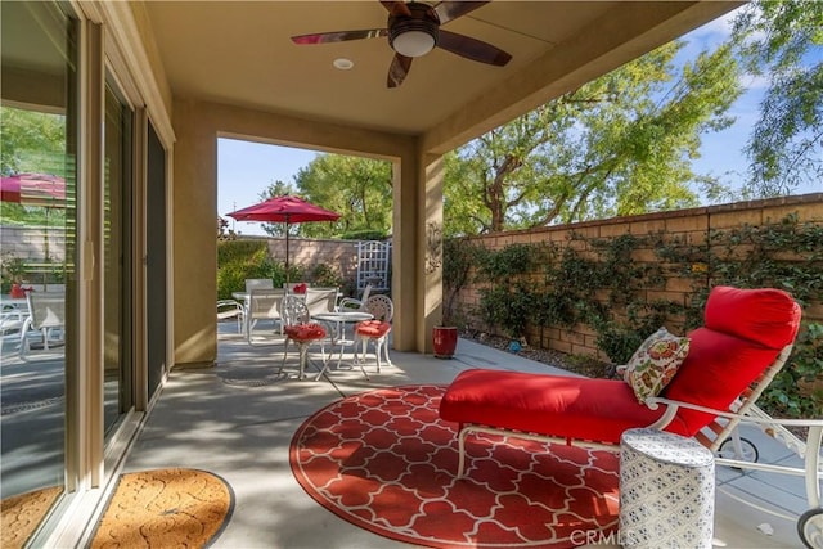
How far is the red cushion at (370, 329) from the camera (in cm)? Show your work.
Opposite edges: (355, 329), (390, 329)
Real size ≈ 38.8 cm
Size in the image = 390 − 355 = 35 px
Focal length ≈ 420 px
Distance from the camera = focal length × real size ÷ size in the image = 420 × 38.8 ÷ 35 = 465.6 cm
